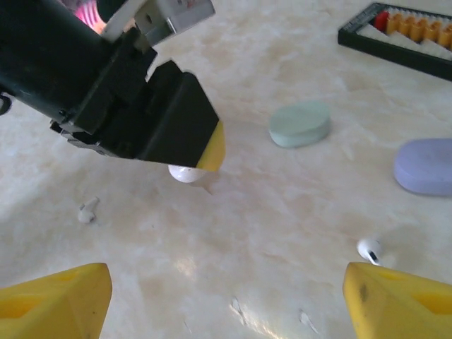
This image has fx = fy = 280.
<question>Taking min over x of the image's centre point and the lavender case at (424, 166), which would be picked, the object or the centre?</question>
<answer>the centre</answer>
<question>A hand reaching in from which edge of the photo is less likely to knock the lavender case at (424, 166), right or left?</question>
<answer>left</answer>
